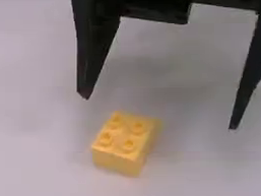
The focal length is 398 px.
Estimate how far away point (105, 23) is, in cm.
26.9
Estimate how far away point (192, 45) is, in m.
0.352
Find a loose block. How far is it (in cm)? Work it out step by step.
Location: (126, 143)
Edge pixels: (112, 170), (132, 115)
Size in pixels = sqrt((132 - 112)^2 + (170 - 115)^2) = 59 px
Physical size ≈ 4.0 cm
Depth = focal length * physical size / size in pixels = 398 * 4.0 / 59 = 27.0 cm
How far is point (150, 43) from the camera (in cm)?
36.2
